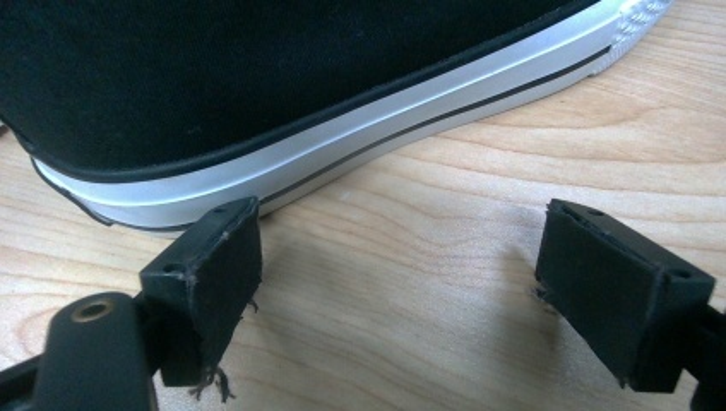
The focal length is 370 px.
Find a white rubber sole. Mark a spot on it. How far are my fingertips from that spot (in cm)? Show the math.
Where the fingertips would meet: pixel (391, 233), depth ≈ 11.2 cm
White rubber sole: pixel (572, 48), depth ≈ 11.1 cm
Forward = object depth - fingertip depth = 11.1 - 11.2 = -0.1 cm
Right of the fingertips ≈ 5.5 cm
Down from the fingertips ≈ -5.6 cm
Straight-line distance = √(forward² + right² + down²) = √((-0.1)² + 5.5² + (-5.6)²) = 7.8 cm
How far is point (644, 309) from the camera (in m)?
0.061
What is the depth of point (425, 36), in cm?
9.2
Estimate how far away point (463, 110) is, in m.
0.117
